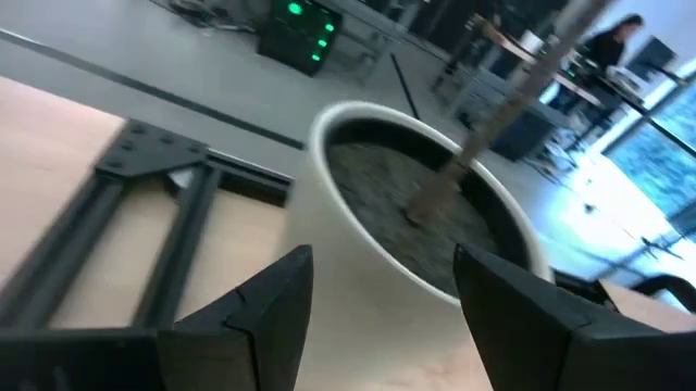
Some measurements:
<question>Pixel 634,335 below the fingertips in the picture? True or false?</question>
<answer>True.</answer>
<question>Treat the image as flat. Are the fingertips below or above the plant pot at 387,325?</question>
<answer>In the image, the fingertips are above the plant pot at 387,325.</answer>
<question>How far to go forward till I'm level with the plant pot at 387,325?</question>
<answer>0.016 metres ahead.</answer>
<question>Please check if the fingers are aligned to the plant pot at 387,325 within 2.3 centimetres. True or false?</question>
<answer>False.</answer>
